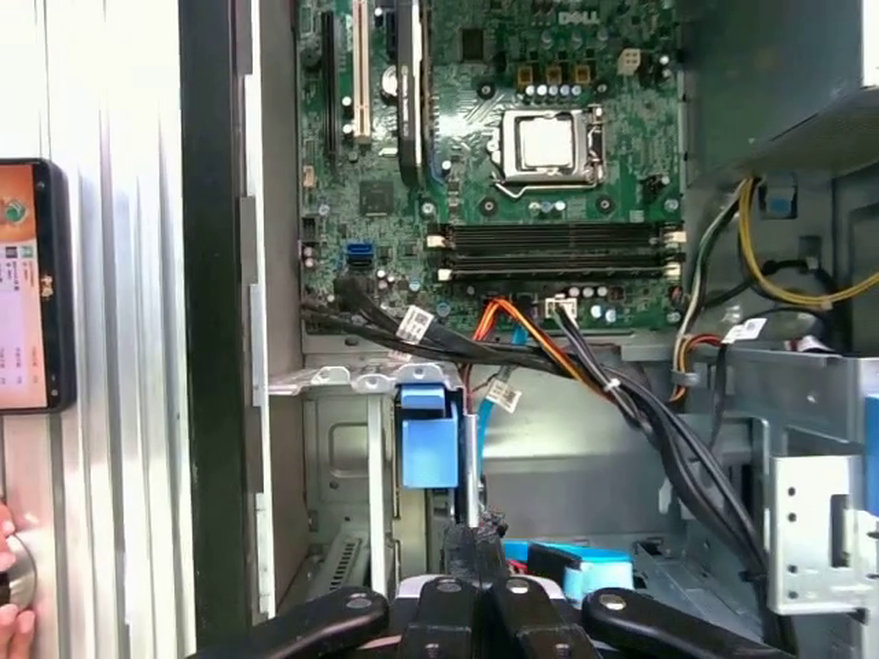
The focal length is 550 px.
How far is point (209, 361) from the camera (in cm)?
19.0
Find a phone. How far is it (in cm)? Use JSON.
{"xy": [37, 357], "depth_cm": 35.3}
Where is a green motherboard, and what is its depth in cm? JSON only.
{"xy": [489, 143], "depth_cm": 34.5}
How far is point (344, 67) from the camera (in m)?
0.344
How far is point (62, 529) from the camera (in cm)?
36.7
